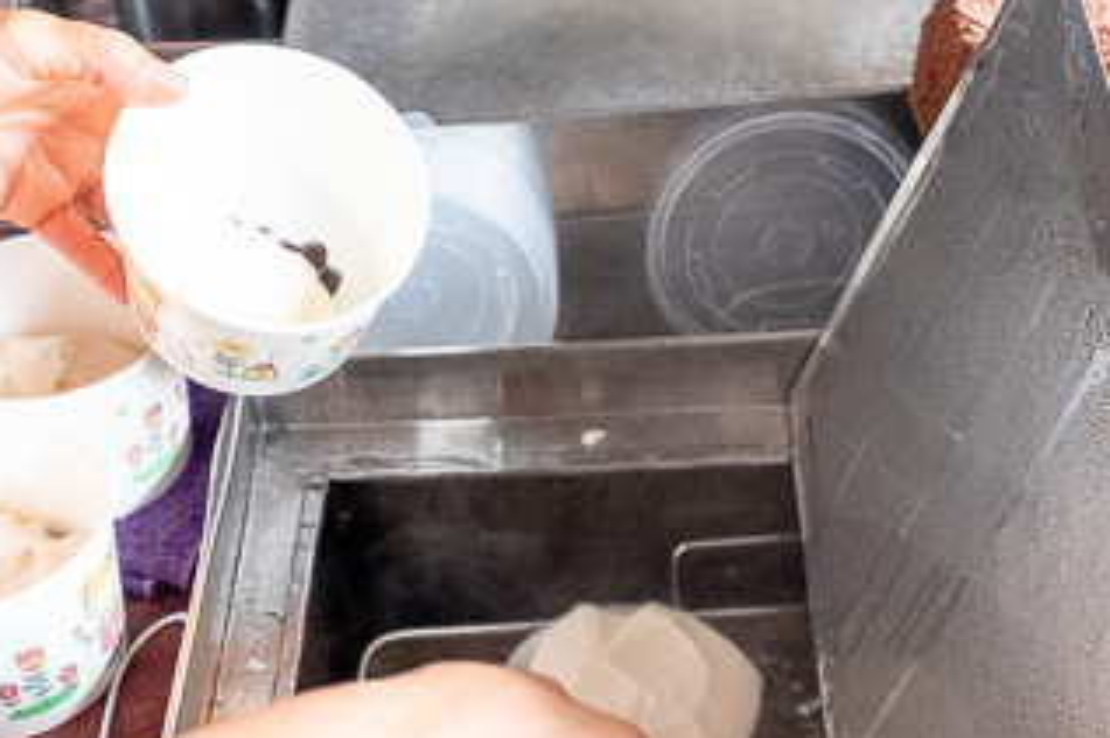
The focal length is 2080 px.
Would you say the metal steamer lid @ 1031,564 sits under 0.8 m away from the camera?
yes

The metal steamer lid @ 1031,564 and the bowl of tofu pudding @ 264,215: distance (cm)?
I get 32.4 cm.

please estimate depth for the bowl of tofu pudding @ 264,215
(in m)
The camera is 0.761 m from the bowl of tofu pudding @ 264,215.

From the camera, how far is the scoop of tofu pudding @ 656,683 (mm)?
The camera is 754 mm from the scoop of tofu pudding @ 656,683.

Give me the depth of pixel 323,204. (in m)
0.758 m from the camera.

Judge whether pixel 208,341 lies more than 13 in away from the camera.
yes

